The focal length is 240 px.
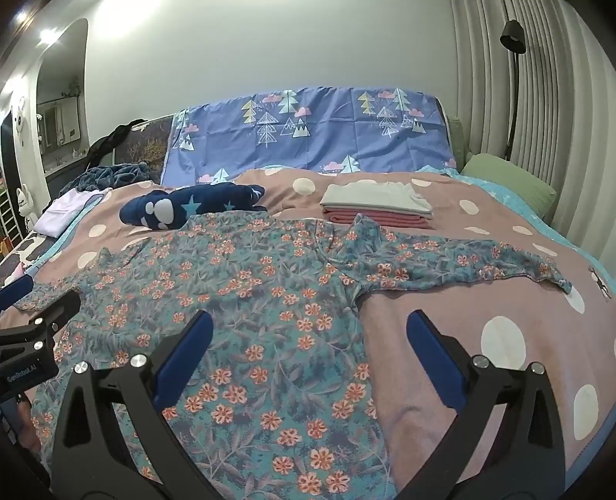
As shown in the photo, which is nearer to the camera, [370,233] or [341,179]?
[370,233]

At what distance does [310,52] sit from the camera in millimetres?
1017

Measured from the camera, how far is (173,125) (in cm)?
104.1

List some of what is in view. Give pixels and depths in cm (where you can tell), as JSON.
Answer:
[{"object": "pink polka-dot bedspread", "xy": [481, 346], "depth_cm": 18.5}, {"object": "green pillow", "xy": [514, 174]}]

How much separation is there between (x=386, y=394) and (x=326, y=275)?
0.559ft

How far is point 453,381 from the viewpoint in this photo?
61mm

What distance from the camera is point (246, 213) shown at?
1.628ft

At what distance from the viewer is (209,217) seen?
0.482m

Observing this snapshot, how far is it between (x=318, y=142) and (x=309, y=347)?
101.5cm

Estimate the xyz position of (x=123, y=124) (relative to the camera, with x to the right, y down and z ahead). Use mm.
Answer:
(-1309, -849, 1118)

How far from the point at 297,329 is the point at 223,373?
9.2 cm

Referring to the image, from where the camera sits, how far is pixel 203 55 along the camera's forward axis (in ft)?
3.210

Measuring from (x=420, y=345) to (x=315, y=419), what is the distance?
13.4 cm

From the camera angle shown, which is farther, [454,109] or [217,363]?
[454,109]

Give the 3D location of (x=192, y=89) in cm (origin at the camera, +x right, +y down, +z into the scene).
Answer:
(-70.3, -93.4, 106.9)

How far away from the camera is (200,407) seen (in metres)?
0.165

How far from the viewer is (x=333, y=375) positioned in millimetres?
198

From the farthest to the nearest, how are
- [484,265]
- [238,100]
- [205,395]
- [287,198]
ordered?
[238,100] > [287,198] > [484,265] > [205,395]
